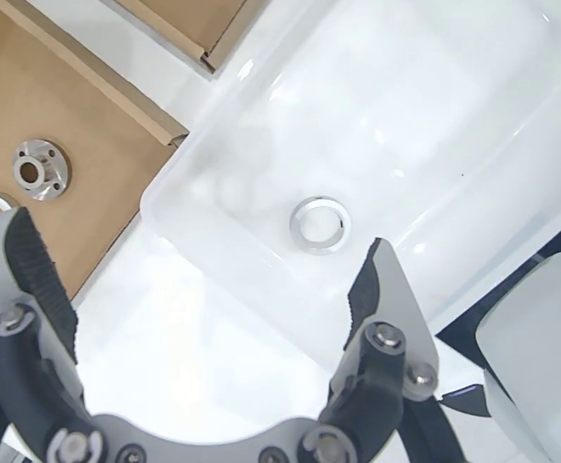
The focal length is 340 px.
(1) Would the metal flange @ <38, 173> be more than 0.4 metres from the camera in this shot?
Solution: No
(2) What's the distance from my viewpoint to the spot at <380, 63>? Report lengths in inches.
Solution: 10.7 inches
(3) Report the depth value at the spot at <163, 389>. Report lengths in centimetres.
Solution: 35.1 centimetres
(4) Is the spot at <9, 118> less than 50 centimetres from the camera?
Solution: Yes
